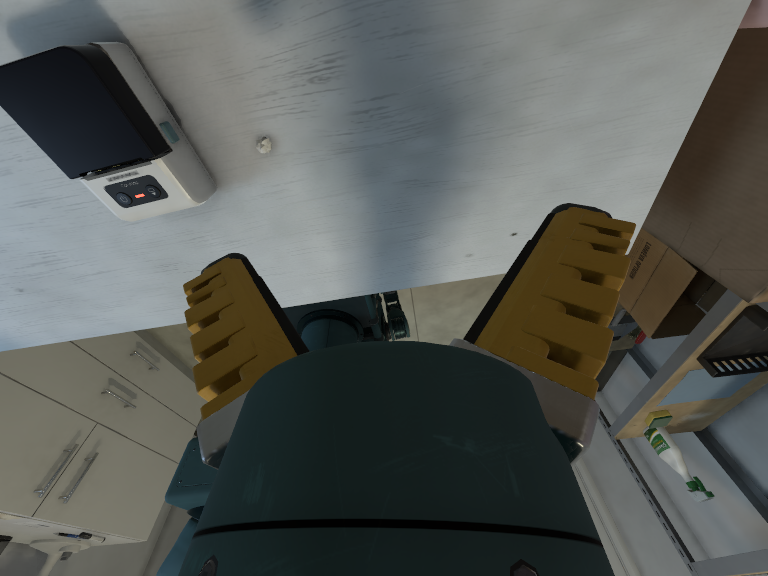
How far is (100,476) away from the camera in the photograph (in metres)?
1.192

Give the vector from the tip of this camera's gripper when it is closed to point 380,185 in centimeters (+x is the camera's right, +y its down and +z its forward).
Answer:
(-0.7, -10.0, 19.3)

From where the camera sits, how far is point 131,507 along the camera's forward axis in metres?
1.293

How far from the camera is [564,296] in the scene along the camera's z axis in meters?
0.068

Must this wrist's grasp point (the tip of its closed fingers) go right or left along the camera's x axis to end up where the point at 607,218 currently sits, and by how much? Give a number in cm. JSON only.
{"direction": "right", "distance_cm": 6.4}

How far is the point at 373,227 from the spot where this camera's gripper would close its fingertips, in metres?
0.235

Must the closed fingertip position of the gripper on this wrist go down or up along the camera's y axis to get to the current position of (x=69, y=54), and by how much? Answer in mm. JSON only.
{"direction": "up", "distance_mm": 141}

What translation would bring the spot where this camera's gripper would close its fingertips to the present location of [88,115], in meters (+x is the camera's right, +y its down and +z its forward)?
(-0.219, -0.115, 0.091)

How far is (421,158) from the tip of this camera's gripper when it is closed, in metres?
0.217

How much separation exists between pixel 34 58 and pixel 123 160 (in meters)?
0.067

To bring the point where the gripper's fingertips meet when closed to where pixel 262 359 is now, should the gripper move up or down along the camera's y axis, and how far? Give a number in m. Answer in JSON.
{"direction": "down", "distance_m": 0.029}

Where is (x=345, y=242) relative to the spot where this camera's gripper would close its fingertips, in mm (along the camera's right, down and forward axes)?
(-52, -46, 239)

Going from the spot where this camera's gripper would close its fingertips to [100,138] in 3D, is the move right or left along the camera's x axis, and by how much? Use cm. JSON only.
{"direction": "left", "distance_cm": 22.1}

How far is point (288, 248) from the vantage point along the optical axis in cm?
35.9

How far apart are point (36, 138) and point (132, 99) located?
3.10 inches

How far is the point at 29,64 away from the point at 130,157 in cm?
6.7

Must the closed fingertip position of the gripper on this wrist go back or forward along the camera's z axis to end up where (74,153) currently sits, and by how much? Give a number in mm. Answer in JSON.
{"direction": "forward", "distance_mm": 107}

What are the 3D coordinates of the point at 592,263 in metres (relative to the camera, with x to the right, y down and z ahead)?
(0.054, -0.006, 0.074)

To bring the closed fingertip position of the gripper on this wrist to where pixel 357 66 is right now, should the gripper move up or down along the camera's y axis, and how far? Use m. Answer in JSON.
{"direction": "up", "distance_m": 0.177}

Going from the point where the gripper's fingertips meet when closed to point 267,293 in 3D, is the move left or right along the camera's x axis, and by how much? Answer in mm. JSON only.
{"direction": "left", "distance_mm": 42}
